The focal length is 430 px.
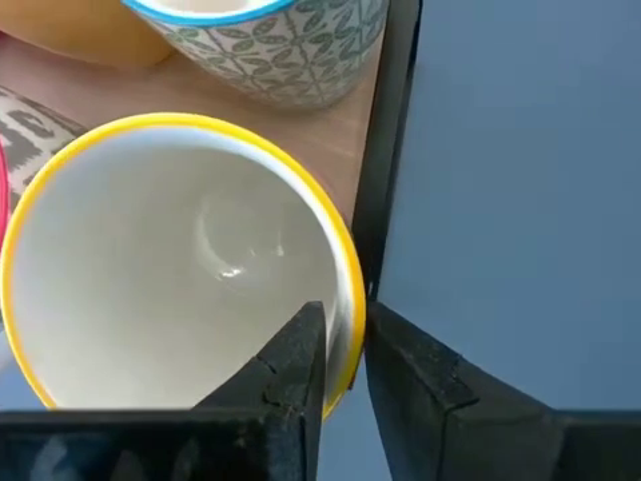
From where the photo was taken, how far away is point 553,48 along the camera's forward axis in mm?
323

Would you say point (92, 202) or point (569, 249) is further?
point (569, 249)

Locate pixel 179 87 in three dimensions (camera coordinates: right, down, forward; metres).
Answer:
(-0.072, -0.078, 0.218)

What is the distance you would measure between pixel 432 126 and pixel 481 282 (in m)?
0.125

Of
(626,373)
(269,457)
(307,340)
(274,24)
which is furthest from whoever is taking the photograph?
(626,373)

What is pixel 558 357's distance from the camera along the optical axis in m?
0.323

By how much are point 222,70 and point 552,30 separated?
0.955 feet

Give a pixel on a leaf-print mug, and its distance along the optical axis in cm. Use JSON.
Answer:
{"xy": [275, 47], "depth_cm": 12.1}

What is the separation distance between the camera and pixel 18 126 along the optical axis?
0.396 ft

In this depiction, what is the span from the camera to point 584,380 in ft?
1.049

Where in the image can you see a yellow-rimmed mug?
(175, 254)

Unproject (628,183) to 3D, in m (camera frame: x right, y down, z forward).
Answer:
(0.220, -0.041, 0.315)

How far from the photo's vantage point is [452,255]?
0.335 m

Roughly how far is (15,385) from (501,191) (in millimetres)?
460

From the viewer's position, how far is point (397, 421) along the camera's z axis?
0.080 m

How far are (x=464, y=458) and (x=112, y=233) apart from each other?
0.380ft

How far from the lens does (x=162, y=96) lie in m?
0.219

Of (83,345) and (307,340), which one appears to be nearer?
(307,340)

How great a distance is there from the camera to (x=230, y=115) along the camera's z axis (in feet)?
0.698
